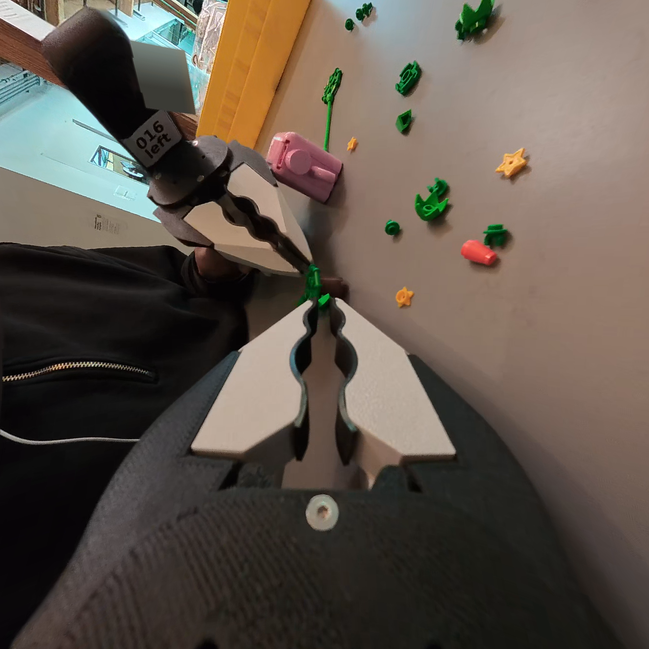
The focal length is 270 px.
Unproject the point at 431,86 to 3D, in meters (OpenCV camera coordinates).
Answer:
(0.059, -0.132, 0.151)

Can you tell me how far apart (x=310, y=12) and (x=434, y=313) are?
1.773 feet

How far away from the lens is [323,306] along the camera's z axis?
149 millimetres

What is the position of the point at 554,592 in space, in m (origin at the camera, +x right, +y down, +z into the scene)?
(0.037, 0.043, 0.044)

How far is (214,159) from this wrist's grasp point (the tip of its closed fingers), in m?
0.15

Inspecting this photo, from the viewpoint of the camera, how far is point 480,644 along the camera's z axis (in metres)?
0.04

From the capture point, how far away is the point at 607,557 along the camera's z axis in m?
0.07

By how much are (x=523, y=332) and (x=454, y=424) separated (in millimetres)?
44

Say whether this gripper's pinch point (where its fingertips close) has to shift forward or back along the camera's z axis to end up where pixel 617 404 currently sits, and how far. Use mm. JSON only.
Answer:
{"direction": "back", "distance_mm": 84}

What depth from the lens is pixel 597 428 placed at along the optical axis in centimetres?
7.1

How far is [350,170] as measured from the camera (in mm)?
207

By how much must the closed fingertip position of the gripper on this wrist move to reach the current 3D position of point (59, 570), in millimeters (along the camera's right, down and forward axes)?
(-172, 174, 24)

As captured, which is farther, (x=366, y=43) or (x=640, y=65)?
(x=366, y=43)

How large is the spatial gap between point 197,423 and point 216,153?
0.721 feet

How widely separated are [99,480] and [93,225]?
4444 mm

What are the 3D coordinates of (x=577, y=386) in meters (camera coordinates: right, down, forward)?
(0.071, 0.017, 0.076)

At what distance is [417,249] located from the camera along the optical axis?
0.14 m

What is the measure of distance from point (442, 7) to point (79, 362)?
378 mm

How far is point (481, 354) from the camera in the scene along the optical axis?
0.325ft

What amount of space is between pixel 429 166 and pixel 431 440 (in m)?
0.14

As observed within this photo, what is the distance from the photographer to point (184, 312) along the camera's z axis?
0.34m

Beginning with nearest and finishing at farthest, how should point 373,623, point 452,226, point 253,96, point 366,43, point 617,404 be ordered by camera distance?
point 373,623
point 617,404
point 452,226
point 366,43
point 253,96

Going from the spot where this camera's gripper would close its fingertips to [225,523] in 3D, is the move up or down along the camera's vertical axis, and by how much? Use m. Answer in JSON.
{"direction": "down", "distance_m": 0.050}

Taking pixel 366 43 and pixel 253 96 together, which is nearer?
pixel 366 43

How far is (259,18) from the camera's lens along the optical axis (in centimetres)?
40.8

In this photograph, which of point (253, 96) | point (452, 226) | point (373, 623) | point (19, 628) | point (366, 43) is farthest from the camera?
point (253, 96)

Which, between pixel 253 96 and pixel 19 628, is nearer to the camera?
pixel 19 628
